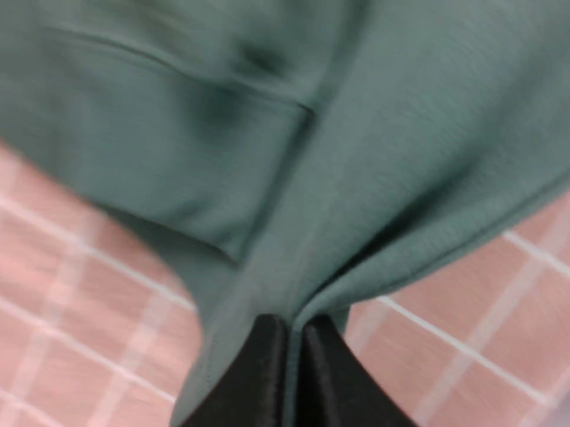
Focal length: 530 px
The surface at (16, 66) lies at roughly one hundred seventy millimetres from the camera.
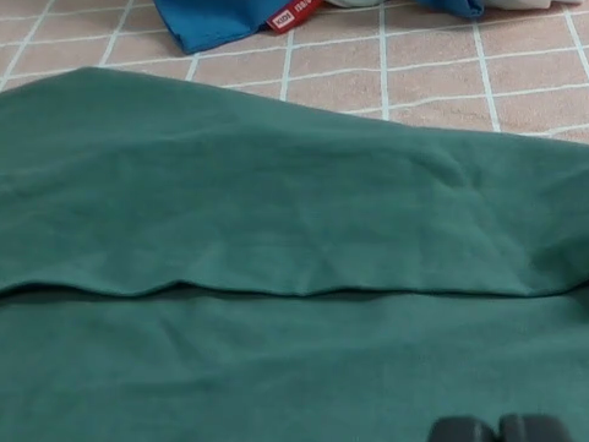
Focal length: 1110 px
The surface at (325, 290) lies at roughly three hundred ninety-three millimetres from the camera.
